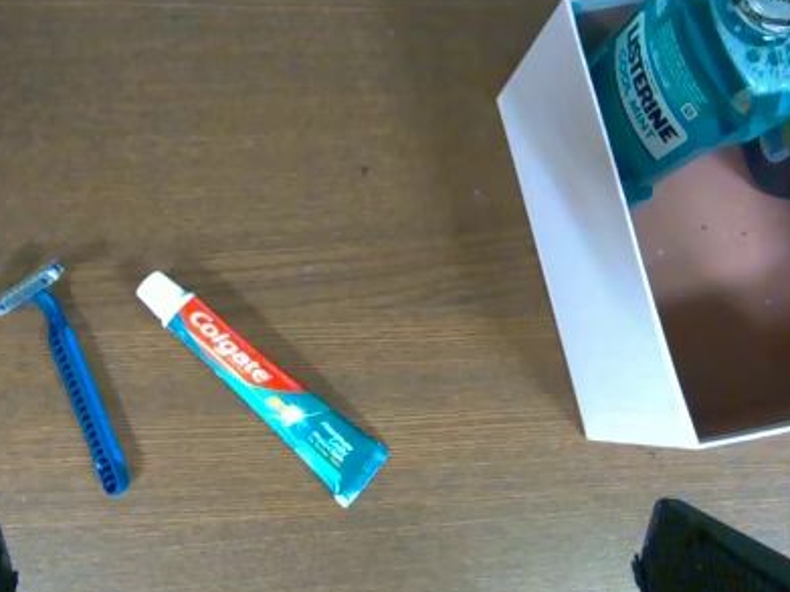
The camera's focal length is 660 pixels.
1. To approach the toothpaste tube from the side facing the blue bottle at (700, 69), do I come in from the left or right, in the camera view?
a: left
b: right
b
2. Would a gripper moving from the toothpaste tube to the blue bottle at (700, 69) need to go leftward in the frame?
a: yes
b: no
b
